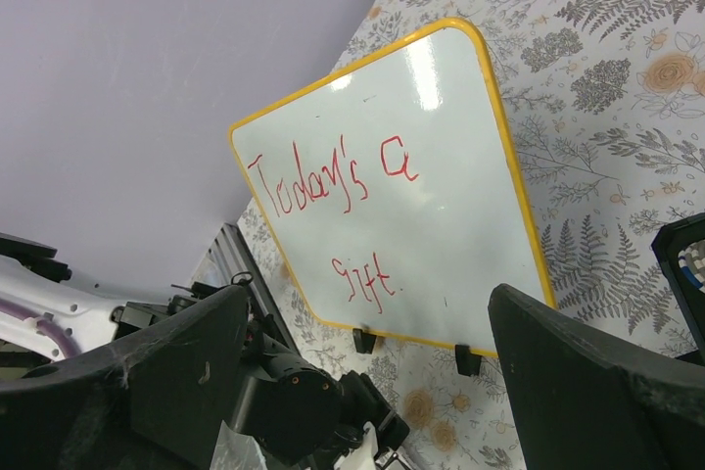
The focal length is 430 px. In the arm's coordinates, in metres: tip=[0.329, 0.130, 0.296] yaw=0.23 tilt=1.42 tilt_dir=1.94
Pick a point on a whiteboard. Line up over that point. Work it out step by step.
Whiteboard: pixel (376, 159)
Going straight down, the gripper lands at: (618, 385)
Gap right in the image ≈ -0.097 m
Gap up in the image ≈ 0.179 m
Image right, in the arm's axes = (cos(yaw), sin(yaw)) = (cos(0.23), sin(0.23)) = (0.974, 0.228)
Image up, in the arm's axes = (-sin(yaw), cos(yaw)) = (-0.228, 0.974)
Move = gap right × image right + gap up × image up = -0.097 × (0.974, 0.228) + 0.179 × (-0.228, 0.974) = (-0.135, 0.152) m
Goal = tip + move = (0.329, 0.130) + (-0.135, 0.152) = (0.194, 0.282) m
Distance to move = √((-0.135)² + 0.152²) = 0.203 m
Lined up already (within 0.02 m)? 0.203 ≥ 0.02, so no
